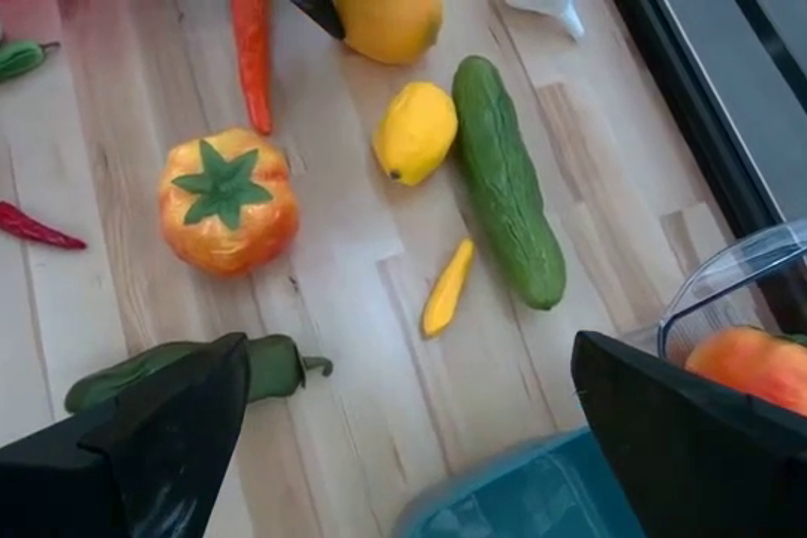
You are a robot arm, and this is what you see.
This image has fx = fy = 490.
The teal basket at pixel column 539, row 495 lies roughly 8.6 inches from the fingertips.
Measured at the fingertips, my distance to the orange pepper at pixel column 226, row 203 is 6.5 inches.
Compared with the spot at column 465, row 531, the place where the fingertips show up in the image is higher.
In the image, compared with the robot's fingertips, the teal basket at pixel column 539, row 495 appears lower.
